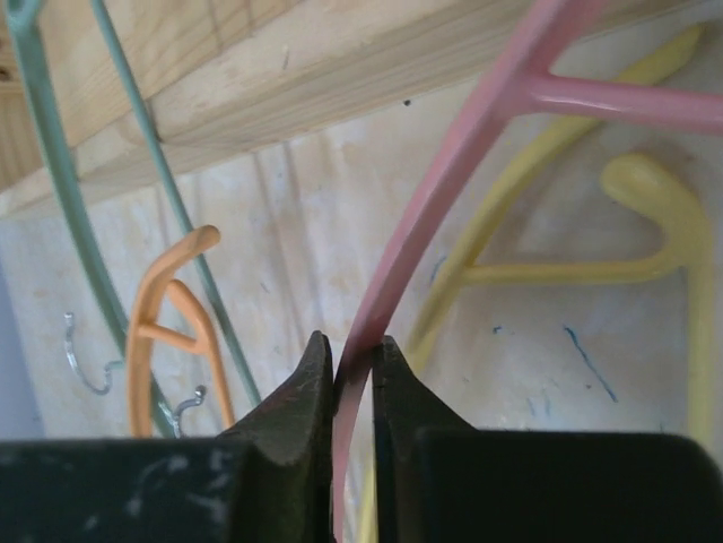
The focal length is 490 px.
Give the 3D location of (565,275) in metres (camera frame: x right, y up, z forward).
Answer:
(0.057, -0.001, 0.134)

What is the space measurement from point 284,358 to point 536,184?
0.150 metres

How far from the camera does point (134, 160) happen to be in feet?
0.693

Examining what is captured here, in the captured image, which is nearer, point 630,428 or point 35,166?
point 630,428

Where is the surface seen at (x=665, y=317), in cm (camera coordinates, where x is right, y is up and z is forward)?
(7.7, -1.2, 12.0)

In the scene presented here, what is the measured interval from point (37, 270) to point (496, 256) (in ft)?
1.776

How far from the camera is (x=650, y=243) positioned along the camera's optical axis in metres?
0.119

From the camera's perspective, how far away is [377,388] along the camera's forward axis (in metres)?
0.100

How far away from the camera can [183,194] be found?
0.278 metres

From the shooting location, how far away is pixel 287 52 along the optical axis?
0.402ft

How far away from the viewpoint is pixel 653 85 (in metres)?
0.111

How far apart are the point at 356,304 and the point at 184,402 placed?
18.7cm

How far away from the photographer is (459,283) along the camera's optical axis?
15.8 centimetres

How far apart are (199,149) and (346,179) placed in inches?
2.51

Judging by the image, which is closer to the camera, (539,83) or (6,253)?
(539,83)

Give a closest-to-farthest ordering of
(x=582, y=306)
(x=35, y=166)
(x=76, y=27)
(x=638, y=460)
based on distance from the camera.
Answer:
(x=638, y=460) → (x=582, y=306) → (x=76, y=27) → (x=35, y=166)

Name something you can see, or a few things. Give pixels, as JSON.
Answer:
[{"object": "yellow hanger", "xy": [574, 272]}]

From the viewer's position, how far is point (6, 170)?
391 mm
